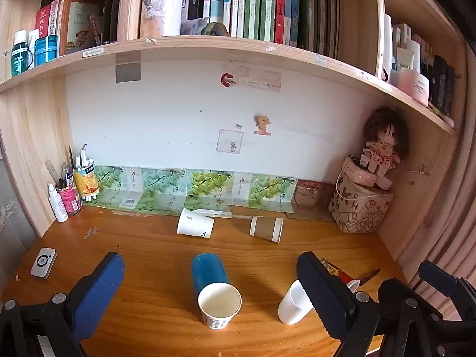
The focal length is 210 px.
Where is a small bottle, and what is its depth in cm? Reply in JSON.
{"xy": [57, 206], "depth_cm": 51.3}
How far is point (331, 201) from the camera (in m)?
0.66
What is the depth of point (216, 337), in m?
0.32
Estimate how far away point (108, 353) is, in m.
0.26
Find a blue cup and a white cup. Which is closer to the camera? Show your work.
Blue cup: at (206, 267), depth ≈ 39.7 cm
White cup: at (220, 300), depth ≈ 33.9 cm
Compare the depths: 33.9 < 39.7
Answer: white cup
